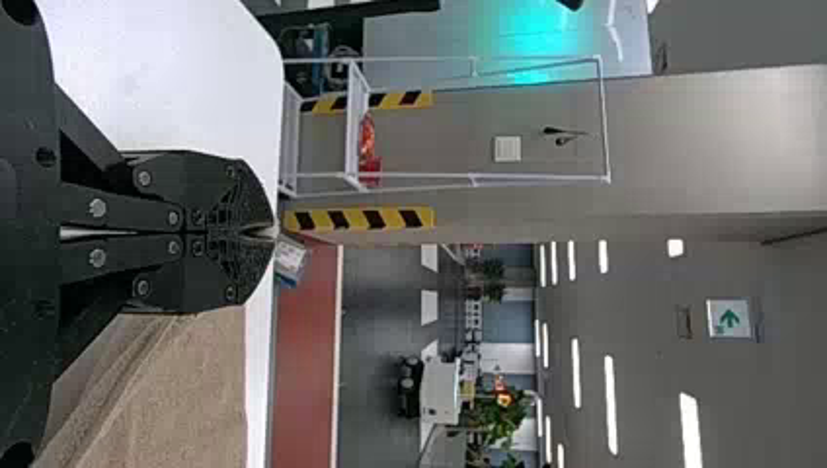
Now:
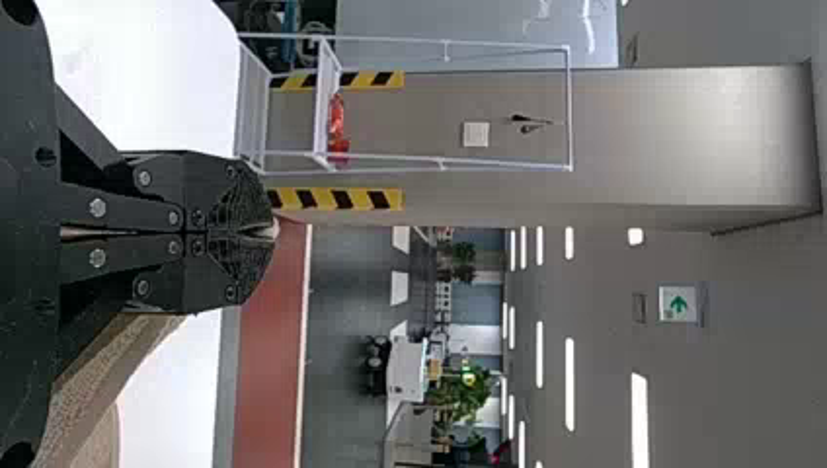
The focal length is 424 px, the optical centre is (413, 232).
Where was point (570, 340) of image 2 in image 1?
[609, 357]
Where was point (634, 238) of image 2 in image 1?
[674, 250]
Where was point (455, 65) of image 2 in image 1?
[486, 80]
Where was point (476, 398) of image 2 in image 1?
[512, 420]
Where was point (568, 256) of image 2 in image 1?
[603, 270]
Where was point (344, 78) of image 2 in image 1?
[372, 100]
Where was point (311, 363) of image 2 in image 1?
[344, 386]
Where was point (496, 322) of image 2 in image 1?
[528, 340]
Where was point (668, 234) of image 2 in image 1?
[711, 245]
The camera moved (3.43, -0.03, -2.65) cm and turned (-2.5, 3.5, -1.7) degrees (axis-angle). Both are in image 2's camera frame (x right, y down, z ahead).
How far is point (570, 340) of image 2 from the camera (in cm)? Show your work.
In image 1: (609, 357)
Lens distortion: small
With the camera's turn undone = (609, 357) rotated by (2.5, -3.5, 1.7) degrees = (573, 339)
Shift in x = 573 − 570 = 3 px, too small to triangulate
Depth by eye ≈ 603.9 cm
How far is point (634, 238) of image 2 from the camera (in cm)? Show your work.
In image 1: (674, 250)
Lens distortion: small
With the camera's turn undone = (674, 250) rotated by (2.5, -3.5, 1.7) degrees = (639, 238)
Shift in x = 639 − 634 = 5 px, too small to triangulate
Depth by eye ≈ 382.8 cm
